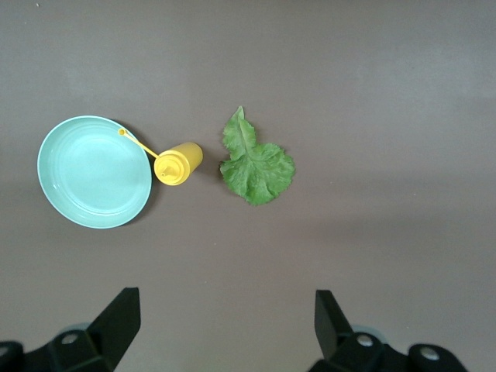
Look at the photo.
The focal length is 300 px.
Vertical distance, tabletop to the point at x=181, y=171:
15 cm
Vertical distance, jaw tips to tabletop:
38 cm
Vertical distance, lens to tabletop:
53 cm
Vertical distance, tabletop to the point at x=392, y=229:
0 cm
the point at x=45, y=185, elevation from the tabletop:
2 cm
